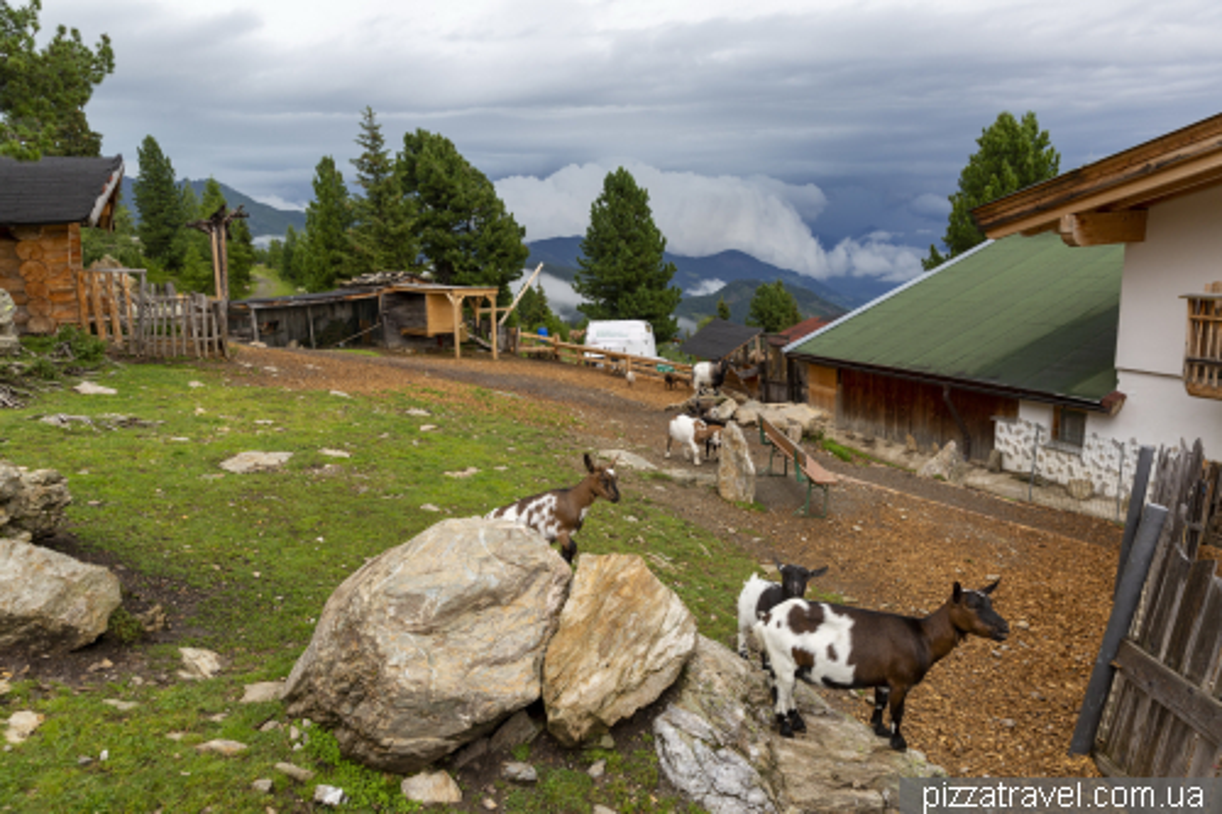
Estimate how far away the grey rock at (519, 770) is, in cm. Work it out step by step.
Opposite edges: (501, 770), (537, 774)
Real size ~ 27.9 cm
Size in the image = sqrt((537 - 501)**2 + (774 - 770)**2) = 36 px
Focal length ~ 770 px
Depth = focal length * real size / size in the image = 770 * 27.9 / 36 = 596.8 cm
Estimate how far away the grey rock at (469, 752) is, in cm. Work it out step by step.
Opposite edges: (450, 767), (489, 741)
Real size ~ 36.2 cm
Size in the image = sqrt((489 - 450)**2 + (767 - 741)**2) = 47 px
Depth = focal length * real size / size in the image = 770 * 36.2 / 47 = 593.1 cm
